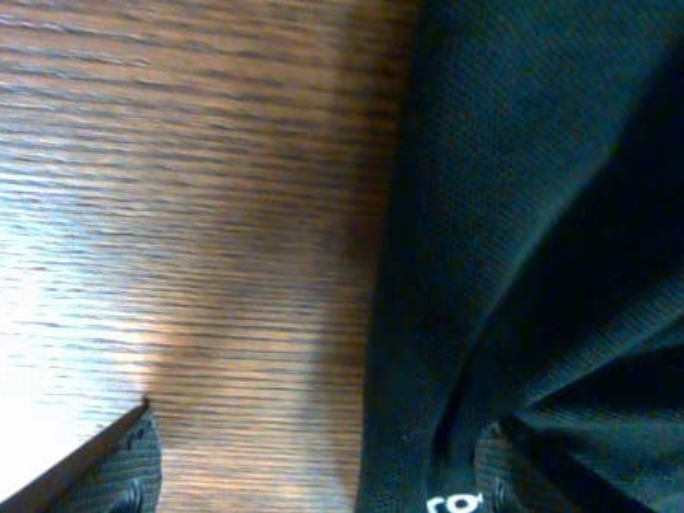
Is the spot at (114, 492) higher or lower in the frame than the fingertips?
lower

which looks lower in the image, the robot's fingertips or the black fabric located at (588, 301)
the robot's fingertips

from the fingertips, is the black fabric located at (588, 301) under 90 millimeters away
yep

